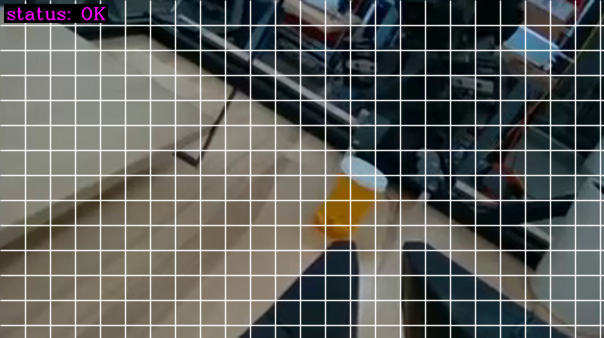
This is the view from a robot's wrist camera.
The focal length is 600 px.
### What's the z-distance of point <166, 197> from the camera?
46.5 centimetres.

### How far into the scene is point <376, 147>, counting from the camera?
75.4 centimetres.

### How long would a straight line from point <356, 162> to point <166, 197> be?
17.6 centimetres.

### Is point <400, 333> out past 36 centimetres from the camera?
Yes.

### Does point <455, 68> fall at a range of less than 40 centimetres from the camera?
No.

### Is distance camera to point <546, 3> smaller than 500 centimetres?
Yes.

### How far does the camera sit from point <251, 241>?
46.7 centimetres.

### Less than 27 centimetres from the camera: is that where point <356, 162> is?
No.

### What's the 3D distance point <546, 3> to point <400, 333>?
294.0 centimetres.

